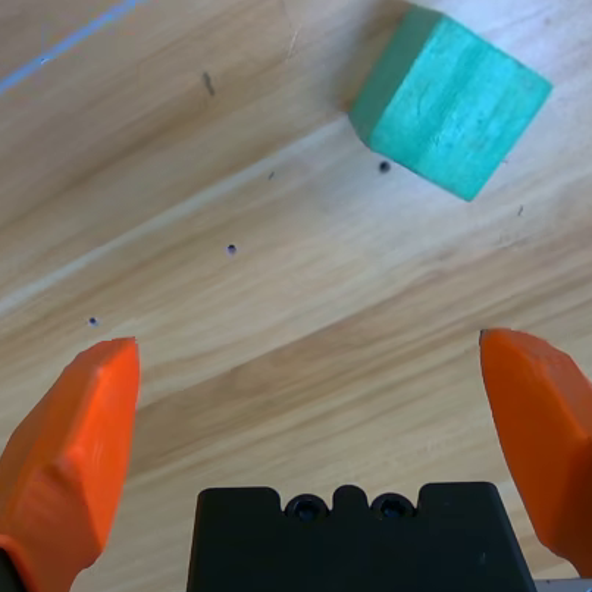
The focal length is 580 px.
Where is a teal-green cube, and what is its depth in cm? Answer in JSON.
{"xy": [448, 99], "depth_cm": 16.5}
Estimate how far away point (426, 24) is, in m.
0.163
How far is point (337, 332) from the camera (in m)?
0.257
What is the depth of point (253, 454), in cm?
29.6
